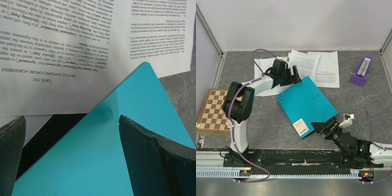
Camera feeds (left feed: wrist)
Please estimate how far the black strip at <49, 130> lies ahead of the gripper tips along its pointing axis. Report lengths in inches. About 0.6 in
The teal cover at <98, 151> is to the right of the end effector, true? Yes
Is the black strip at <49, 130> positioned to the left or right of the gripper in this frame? Left
